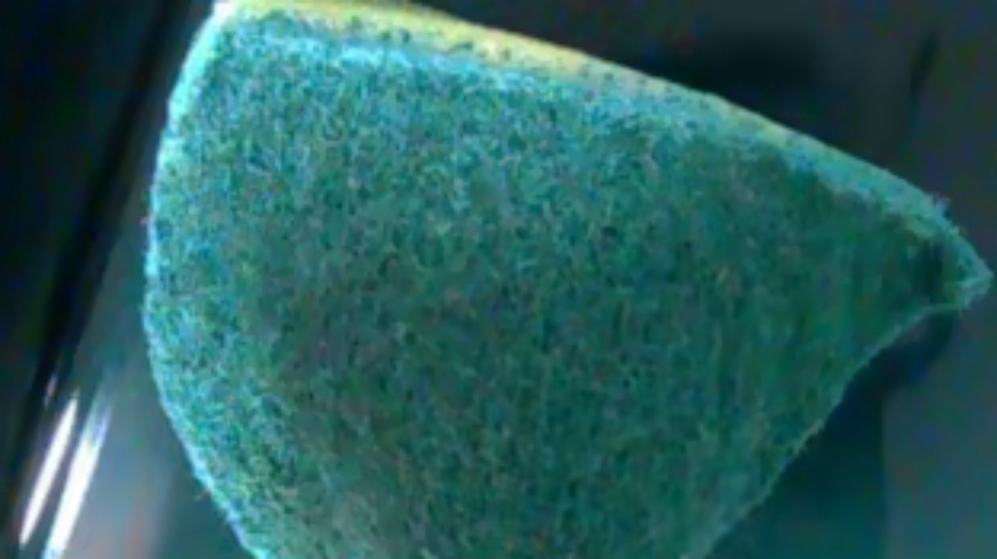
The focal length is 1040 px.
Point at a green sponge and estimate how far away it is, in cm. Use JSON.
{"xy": [535, 289], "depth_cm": 8.4}
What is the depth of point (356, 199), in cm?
8.5
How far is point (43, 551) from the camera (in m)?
0.128
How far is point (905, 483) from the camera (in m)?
0.117
